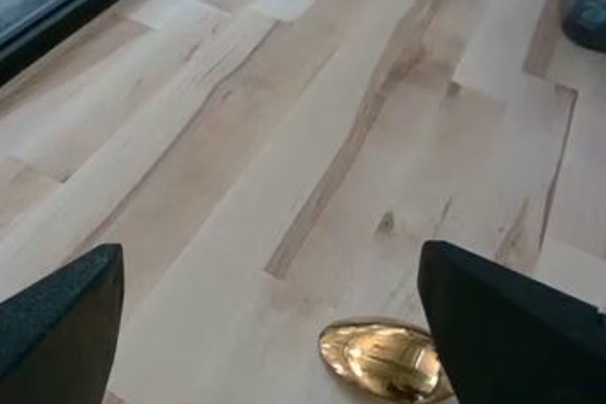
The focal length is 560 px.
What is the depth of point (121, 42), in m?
0.44
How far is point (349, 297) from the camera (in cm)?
30.0
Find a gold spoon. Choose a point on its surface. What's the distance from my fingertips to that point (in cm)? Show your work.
Where the fingertips would meet: pixel (274, 266), depth ≈ 11.0 cm
Gold spoon: pixel (377, 351), depth ≈ 27.2 cm
Forward = object depth − fingertip depth = 27.2 − 11.0 = 16.2 cm
Right of the fingertips ≈ 6.5 cm
Down from the fingertips ≈ 7.0 cm
Straight-line distance = √(forward² + right² + down²) = √(16.2² + 6.5² + 7.0²) = 18.8 cm
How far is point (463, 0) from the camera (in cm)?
50.1
